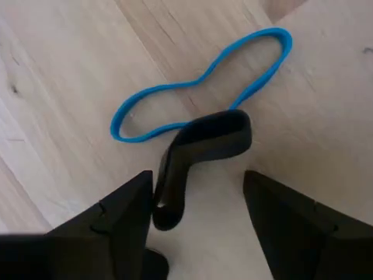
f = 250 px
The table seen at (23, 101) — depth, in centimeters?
11.6 centimeters.
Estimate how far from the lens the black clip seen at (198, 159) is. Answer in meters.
0.093 meters.
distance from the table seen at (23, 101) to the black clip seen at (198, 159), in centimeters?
8.8 centimeters.
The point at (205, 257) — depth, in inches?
4.6 inches.
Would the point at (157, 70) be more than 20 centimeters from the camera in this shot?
No.
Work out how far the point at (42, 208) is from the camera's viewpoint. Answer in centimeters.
12.5 centimeters.
